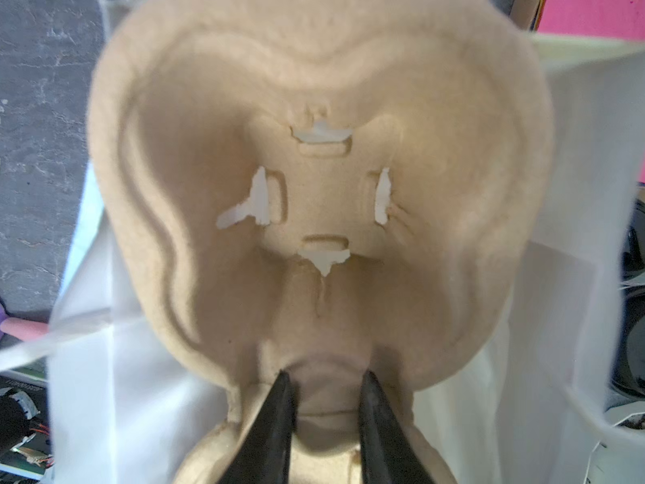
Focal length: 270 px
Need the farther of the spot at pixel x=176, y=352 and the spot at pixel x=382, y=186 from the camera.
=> The spot at pixel x=382, y=186
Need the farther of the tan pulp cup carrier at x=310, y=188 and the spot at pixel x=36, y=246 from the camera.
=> The spot at pixel x=36, y=246
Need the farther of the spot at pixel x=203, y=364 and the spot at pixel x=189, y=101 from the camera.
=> The spot at pixel x=203, y=364
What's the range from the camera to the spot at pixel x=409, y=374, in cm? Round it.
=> 8 cm
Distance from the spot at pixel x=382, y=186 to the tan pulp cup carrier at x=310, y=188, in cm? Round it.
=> 3 cm
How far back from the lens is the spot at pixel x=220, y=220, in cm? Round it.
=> 9 cm
